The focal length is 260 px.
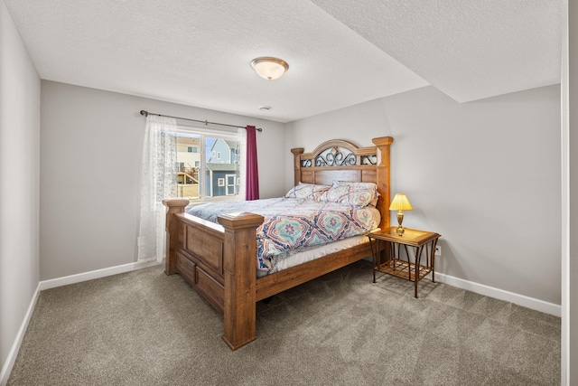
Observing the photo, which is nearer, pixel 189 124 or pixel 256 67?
pixel 256 67

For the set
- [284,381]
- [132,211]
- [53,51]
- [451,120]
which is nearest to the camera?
[284,381]

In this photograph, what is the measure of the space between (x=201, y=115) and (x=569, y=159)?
3964mm

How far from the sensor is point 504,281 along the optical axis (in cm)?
257

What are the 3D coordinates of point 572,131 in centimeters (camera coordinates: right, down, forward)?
(84, -18, 77)

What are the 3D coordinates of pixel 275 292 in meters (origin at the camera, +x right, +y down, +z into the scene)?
(-0.11, 0.82, 2.13)

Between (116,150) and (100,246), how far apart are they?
1.19 m

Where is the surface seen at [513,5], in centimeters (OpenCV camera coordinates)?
(109, -91, 126)

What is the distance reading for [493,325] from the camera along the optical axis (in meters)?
2.10

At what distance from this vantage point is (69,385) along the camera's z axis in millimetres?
1520

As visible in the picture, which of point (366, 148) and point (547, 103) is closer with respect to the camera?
point (547, 103)

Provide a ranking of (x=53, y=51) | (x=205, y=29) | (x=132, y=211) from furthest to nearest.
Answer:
1. (x=132, y=211)
2. (x=53, y=51)
3. (x=205, y=29)

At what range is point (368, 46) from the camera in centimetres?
208

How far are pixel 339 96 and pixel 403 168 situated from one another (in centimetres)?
124

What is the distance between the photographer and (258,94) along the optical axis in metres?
3.25

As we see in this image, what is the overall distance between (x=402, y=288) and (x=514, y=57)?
2.22 metres

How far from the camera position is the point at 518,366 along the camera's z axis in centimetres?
166

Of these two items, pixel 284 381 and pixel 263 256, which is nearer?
pixel 284 381

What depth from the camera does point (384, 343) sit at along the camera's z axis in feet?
6.16

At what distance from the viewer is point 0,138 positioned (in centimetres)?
150

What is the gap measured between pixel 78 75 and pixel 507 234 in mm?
4622

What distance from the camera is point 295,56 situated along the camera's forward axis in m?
2.23

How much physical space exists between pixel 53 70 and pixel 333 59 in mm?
2735
